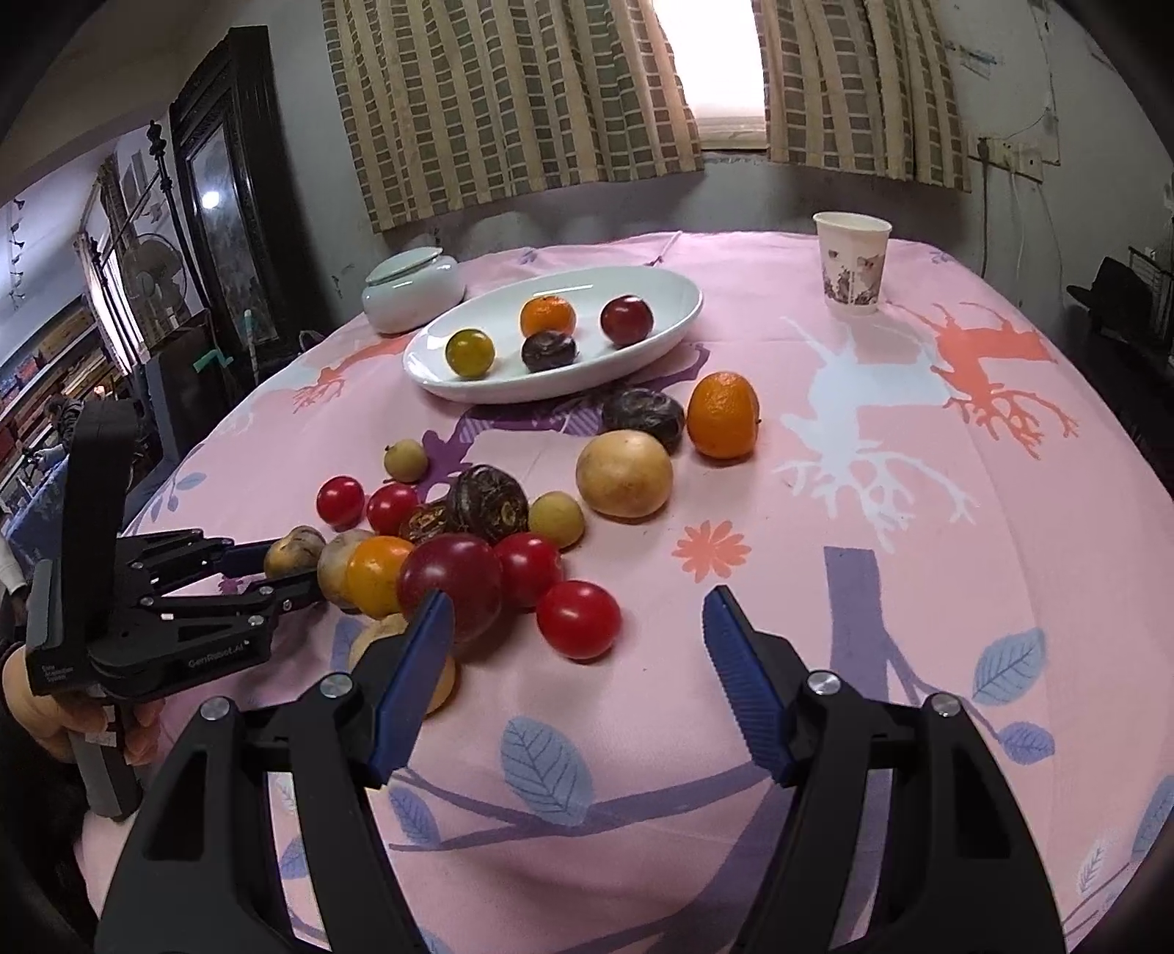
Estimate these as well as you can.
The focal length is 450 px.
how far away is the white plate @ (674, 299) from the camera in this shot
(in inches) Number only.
14
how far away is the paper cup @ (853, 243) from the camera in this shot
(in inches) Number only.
11
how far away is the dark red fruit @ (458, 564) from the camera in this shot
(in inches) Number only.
6
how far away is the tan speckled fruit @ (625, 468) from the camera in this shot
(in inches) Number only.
8
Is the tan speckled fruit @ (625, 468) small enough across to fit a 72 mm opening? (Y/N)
Y
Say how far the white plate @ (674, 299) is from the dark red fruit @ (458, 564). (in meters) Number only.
0.31
